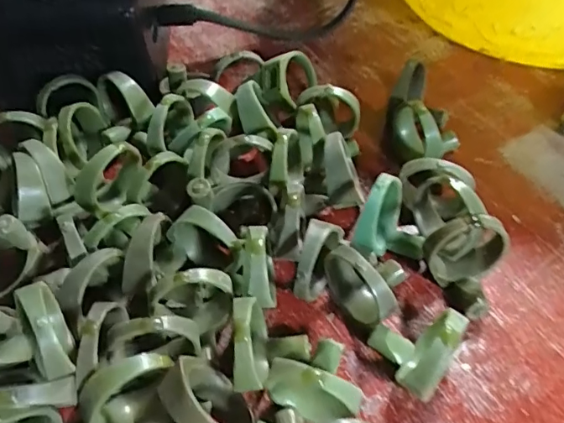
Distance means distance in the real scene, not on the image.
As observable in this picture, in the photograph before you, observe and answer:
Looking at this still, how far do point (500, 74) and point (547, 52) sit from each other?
0.024 meters

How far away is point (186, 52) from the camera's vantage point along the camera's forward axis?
0.871ft

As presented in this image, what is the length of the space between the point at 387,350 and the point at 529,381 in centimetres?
4.4

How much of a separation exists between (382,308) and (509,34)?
5.78 inches

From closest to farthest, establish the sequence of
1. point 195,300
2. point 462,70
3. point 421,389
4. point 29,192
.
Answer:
point 421,389 < point 195,300 < point 29,192 < point 462,70

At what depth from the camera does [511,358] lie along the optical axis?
15.9 cm

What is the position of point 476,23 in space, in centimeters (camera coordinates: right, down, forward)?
(8.8, -8.5, 22.8)

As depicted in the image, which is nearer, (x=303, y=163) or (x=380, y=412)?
(x=380, y=412)

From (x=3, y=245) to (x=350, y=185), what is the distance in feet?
0.422

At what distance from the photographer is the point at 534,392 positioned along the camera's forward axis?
0.152m

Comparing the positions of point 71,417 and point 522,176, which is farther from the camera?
point 522,176

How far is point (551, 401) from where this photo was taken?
150 millimetres

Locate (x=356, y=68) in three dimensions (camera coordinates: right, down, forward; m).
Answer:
(0.037, -0.072, 0.251)

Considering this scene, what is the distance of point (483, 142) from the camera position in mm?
214

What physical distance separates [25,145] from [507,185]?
0.186 meters

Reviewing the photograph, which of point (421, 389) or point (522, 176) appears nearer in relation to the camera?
point (421, 389)

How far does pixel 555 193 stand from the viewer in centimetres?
19.7

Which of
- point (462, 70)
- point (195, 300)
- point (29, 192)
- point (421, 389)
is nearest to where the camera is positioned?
point (421, 389)

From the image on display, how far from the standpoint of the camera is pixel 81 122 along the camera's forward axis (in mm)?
213

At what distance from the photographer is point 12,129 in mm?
204

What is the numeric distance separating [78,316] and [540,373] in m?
0.143

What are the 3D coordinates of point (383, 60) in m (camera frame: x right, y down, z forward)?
(0.051, -0.076, 0.254)

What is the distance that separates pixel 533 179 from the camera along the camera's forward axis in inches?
7.95
